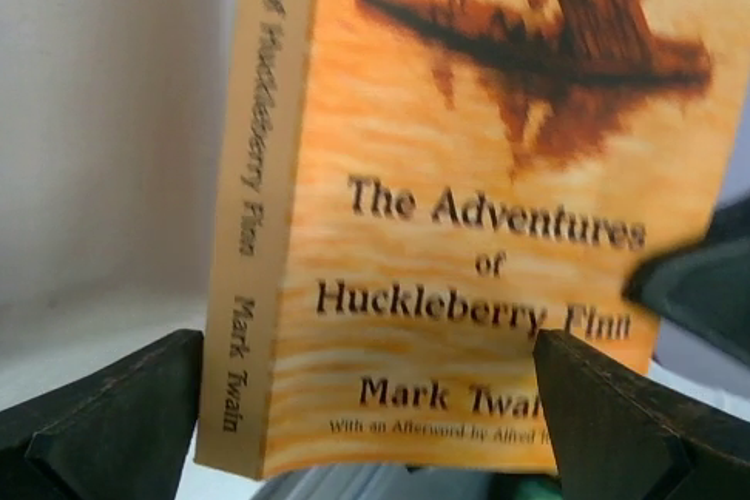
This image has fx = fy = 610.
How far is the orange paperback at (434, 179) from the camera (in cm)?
14.3
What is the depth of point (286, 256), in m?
0.131
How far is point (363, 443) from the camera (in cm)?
15.1
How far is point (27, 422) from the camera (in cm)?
8.7
